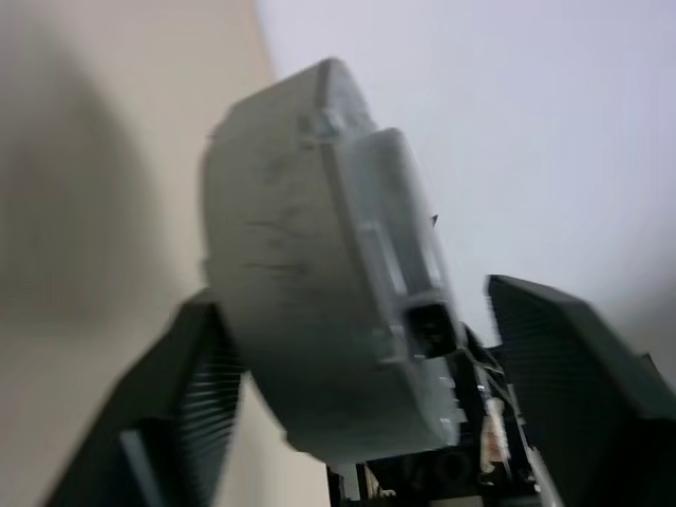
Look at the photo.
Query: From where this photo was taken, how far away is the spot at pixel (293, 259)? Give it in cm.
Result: About 6.7 cm from the camera.
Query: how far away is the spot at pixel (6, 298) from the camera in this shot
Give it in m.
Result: The depth is 0.112 m.
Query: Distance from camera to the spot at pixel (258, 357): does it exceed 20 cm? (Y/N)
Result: N
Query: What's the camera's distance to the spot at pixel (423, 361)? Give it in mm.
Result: 79 mm, roughly.
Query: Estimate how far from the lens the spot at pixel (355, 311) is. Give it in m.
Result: 0.066 m from the camera.
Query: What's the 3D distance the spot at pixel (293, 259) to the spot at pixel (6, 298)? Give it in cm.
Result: About 9.5 cm.
